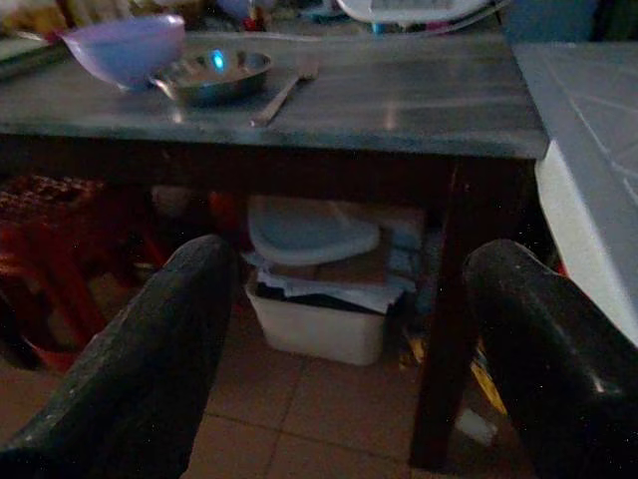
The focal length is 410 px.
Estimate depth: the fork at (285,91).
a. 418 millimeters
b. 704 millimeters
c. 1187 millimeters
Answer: a. 418 millimeters
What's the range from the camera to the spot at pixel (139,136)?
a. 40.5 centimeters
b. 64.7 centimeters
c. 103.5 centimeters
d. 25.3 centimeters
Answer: a. 40.5 centimeters
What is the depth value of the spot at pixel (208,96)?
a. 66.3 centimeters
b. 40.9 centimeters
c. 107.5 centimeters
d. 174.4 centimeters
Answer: b. 40.9 centimeters
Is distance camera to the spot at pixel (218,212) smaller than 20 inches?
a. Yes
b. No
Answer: b. No
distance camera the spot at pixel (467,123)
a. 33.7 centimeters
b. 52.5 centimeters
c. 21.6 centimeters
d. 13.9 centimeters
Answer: a. 33.7 centimeters
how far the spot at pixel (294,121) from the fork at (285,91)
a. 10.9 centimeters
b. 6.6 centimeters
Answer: b. 6.6 centimeters
